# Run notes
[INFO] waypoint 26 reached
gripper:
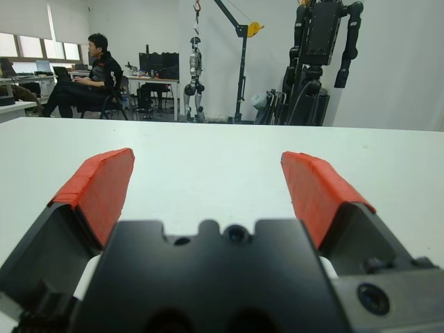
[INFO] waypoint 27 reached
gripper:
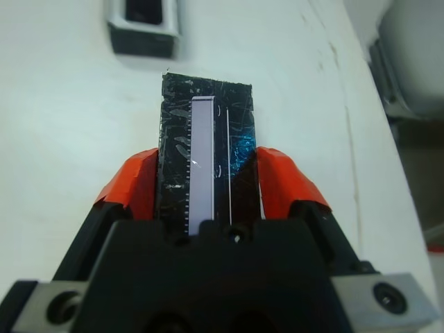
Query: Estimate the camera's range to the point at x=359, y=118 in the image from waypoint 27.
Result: ~7.3 in.
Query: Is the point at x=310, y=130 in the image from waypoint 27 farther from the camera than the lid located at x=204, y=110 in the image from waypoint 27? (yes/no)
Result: Yes.
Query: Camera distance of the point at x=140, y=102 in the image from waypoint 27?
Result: ~5.9 in.
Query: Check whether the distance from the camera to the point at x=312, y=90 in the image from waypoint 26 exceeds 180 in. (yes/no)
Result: No.
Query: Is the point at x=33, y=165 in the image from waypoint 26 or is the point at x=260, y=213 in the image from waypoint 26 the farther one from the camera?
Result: The point at x=33, y=165 in the image from waypoint 26.
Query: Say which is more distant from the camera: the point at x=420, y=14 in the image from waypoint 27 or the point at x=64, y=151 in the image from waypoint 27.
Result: The point at x=420, y=14 in the image from waypoint 27.
